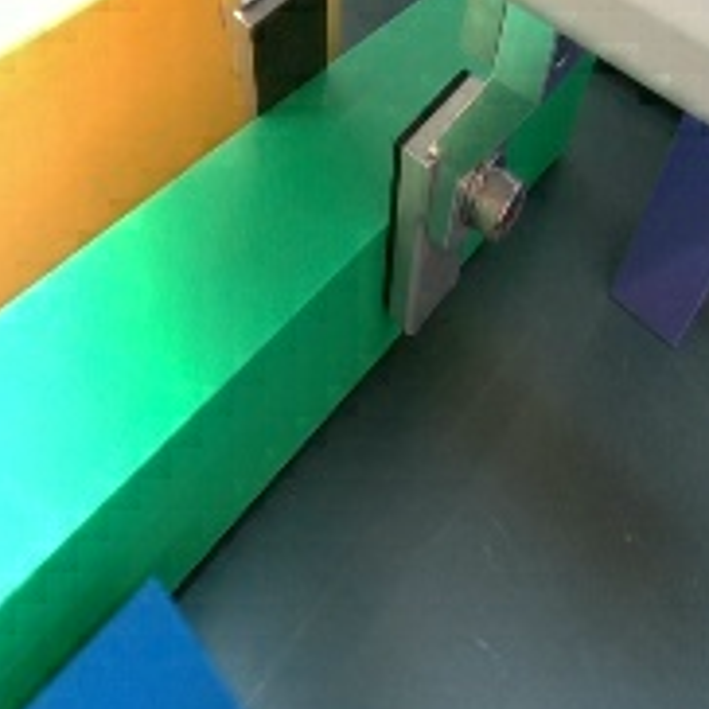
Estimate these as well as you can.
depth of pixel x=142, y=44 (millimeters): 147
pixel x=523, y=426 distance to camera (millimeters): 151
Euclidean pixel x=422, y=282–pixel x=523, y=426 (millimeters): 38
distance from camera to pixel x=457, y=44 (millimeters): 170
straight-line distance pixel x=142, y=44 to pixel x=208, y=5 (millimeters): 21
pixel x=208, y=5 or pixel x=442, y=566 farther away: pixel x=208, y=5
